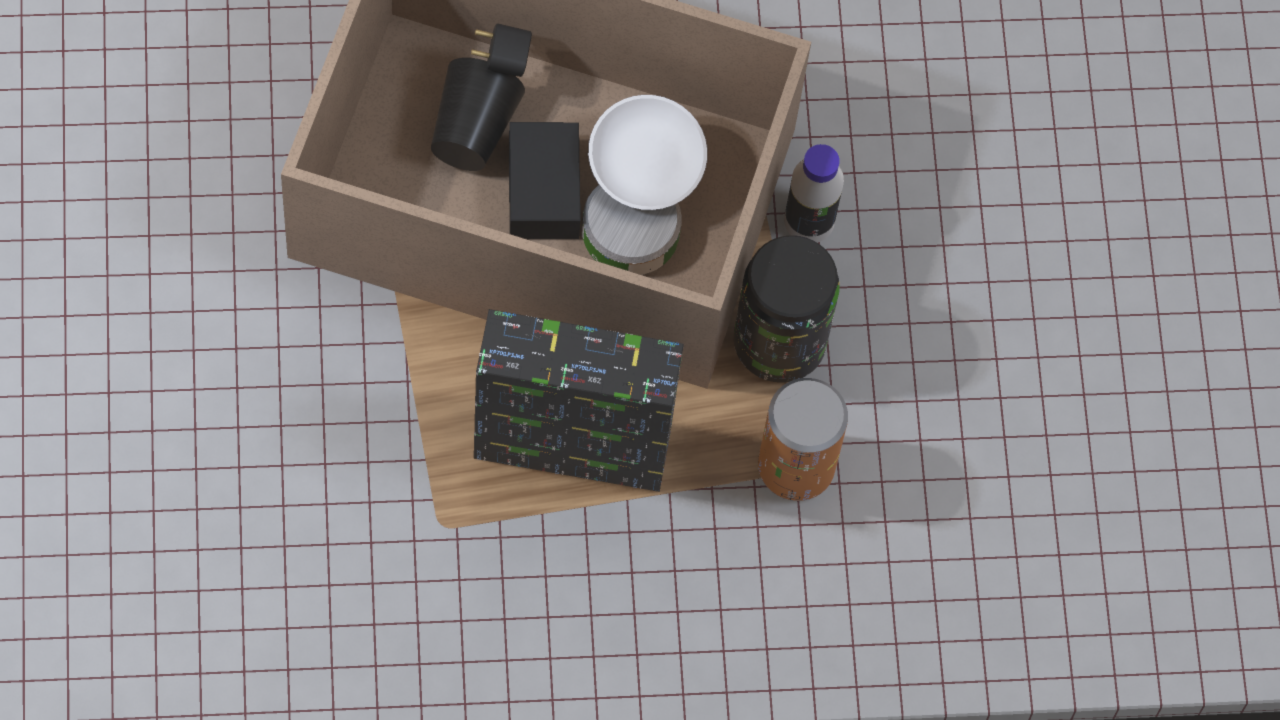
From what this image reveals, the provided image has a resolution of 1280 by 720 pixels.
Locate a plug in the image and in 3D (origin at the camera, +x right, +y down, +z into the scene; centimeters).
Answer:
(506, 49), at (-11.5, -26.6, 349.2)

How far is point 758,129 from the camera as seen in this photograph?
140.80 inches

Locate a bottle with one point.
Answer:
[814,194]

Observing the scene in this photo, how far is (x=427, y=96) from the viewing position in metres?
3.573

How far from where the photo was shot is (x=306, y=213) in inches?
134.30

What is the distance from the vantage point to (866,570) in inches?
134.93

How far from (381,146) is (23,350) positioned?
1.178 feet

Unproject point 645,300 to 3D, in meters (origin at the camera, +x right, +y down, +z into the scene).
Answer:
(0.005, -0.049, 3.355)

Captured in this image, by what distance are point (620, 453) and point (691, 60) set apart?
1.190 feet

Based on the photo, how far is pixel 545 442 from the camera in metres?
3.384

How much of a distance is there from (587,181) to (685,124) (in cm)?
10.4

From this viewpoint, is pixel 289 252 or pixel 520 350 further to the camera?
pixel 289 252

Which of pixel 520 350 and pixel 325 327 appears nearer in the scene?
pixel 520 350

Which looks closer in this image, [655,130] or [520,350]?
[520,350]

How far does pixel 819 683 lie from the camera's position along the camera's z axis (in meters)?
3.387

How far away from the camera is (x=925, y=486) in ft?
11.347

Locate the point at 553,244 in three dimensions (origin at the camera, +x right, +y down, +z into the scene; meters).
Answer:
(-0.075, -0.100, 3.525)

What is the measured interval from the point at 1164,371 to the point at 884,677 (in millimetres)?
375

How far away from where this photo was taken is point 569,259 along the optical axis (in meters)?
3.337
